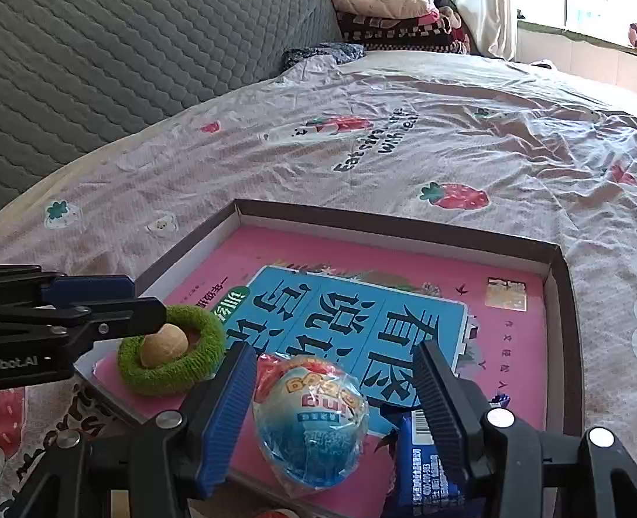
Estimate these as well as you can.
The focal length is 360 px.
[request] Identify whichever of pixel (249, 213) and pixel (493, 27) lies farther from the camera.
[reply] Pixel (493, 27) lies farther out.
[request] Estimate depth: pixel (538, 379).
[reply] The depth is 17.5 cm.
[request] Where along the depth axis is pixel (122, 136), counting from the camera?
[reply] About 73.0 cm from the camera.
[request] Figure out whether pixel (549, 465) or pixel (329, 21) is nearer the camera.
[reply] Pixel (549, 465), I think.
[request] quick q: pixel (545, 447) under 3 cm from the cam?
[reply] No
[request] Can you measure pixel (493, 27) to pixel (249, 213)?
[reply] Looks like 238.3 cm.
